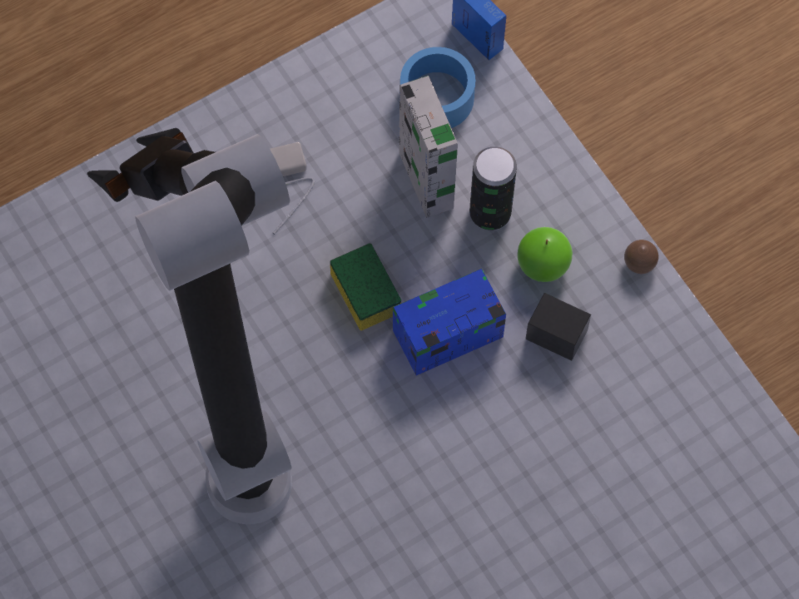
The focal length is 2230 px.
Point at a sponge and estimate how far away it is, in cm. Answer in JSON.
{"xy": [364, 286], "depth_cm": 274.1}
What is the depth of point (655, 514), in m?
2.666
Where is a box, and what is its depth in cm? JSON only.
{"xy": [480, 25], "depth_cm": 285.9}
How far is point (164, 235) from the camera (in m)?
2.093
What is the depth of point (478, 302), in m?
2.694
